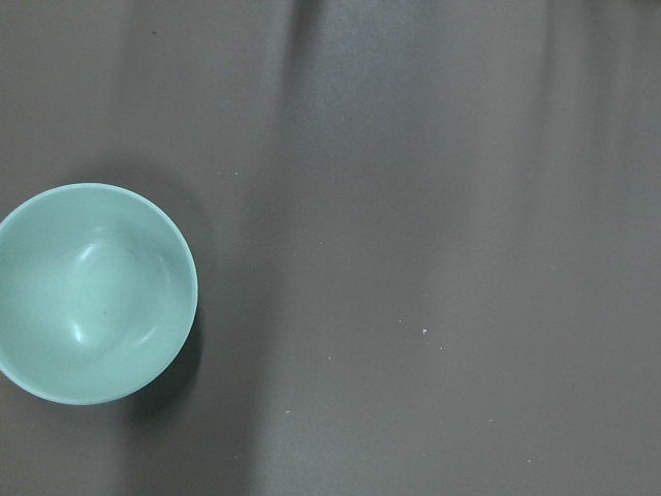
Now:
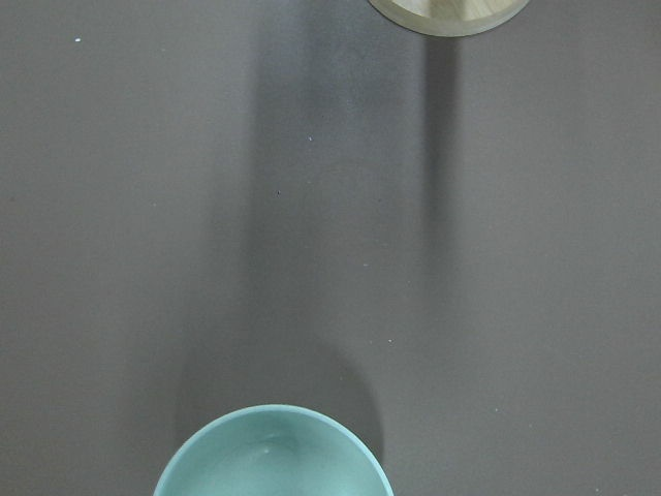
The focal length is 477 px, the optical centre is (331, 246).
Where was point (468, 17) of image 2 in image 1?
out of view
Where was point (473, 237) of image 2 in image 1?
[324, 92]
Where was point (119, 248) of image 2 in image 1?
[1, 63]
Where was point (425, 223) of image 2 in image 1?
[282, 75]
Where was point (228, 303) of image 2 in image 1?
[94, 122]
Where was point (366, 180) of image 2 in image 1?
[234, 31]
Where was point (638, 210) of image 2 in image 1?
[474, 88]
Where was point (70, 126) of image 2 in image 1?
out of view
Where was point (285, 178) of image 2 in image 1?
[161, 20]
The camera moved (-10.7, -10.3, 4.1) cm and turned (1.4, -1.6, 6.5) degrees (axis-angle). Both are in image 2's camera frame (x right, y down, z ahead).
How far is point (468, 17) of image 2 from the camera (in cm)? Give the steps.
Match in image 1: out of view, so can't triangulate
Depth ≈ 33.9 cm
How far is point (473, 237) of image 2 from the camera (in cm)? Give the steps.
Match in image 1: (324, 92)
Lens distortion: small
Without the rotation = (324, 92) rotated by (-1.4, 1.6, -6.5) degrees = (321, 106)
Disparity in x = 321 - 473 = -152 px
Pixels from centre = 321 - 331 = -10 px
Depth = (focal length * move right - pixels from centre * move ahead) / disparity = (477 * (-10.7) - (-10) * 4.1) / (-152) = (-5103.9 - (-41)) / (-152) = -5062.9 / (-152) = 33.3 cm
